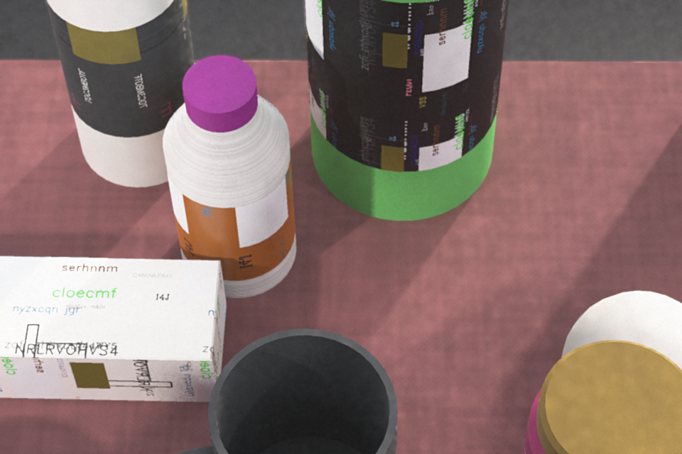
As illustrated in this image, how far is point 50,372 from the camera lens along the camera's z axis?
28.03 inches

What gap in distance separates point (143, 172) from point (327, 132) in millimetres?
95

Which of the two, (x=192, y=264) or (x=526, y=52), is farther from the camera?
(x=526, y=52)

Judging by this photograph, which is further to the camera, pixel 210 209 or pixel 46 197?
pixel 46 197

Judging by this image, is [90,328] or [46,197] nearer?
[90,328]

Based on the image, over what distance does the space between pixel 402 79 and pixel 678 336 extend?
0.16 metres

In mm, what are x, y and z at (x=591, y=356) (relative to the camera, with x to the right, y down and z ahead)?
(90, 47, 596)

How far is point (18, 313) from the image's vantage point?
2.335 feet

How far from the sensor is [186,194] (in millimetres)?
701

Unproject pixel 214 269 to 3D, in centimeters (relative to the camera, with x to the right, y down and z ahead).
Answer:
(-5.5, 1.8, 72.3)

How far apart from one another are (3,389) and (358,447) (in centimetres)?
15.8

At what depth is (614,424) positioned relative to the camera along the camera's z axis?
581 mm

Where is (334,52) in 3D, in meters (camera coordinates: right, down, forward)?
(-0.003, -0.074, 0.699)

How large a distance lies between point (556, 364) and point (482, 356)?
147 mm

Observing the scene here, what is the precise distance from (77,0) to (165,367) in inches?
6.24

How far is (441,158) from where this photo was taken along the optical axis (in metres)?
0.75

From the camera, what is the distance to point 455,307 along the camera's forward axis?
756mm

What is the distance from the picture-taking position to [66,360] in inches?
27.64

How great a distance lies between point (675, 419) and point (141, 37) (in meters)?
0.28

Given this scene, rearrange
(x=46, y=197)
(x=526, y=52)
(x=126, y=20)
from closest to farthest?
1. (x=126, y=20)
2. (x=46, y=197)
3. (x=526, y=52)

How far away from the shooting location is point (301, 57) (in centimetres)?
174.8

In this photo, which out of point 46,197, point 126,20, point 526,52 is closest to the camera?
point 126,20

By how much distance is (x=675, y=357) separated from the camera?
0.67 metres
